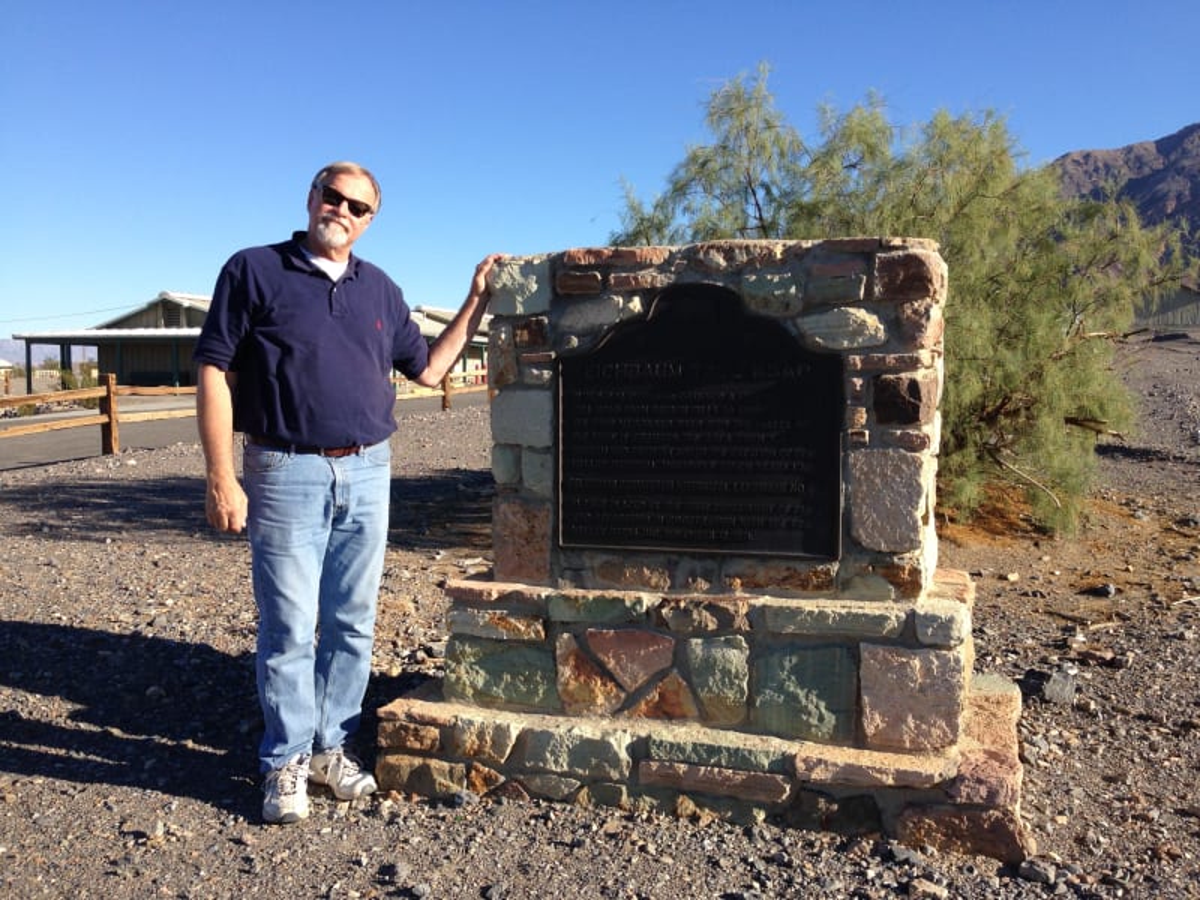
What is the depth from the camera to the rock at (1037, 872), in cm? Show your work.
Edges: (1018, 866), (1056, 876)
Actual span across the line of sight: about 11.4 cm
Span in pixels = sqrt((1056 - 1018)^2 + (876 - 866)^2) = 39 px
Focal length: about 990 px
Depth = focal length * actual span / span in pixels = 990 * 11.4 / 39 = 289.4 cm
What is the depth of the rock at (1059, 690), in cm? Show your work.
Edges: (1042, 687), (1076, 687)
Actual span across the line of sight: about 15.1 cm
Span in pixels = 1076 - 1042 = 34 px
Depth = focal length * actual span / span in pixels = 990 * 15.1 / 34 = 439.7 cm
